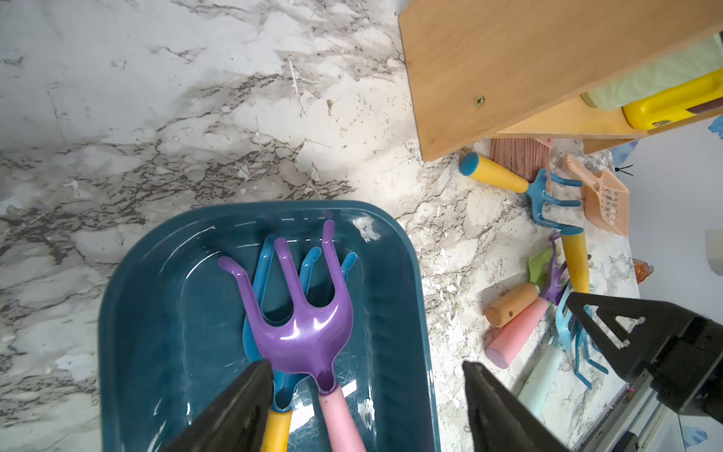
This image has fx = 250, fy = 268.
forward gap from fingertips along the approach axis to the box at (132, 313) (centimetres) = 3
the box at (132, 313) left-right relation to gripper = left
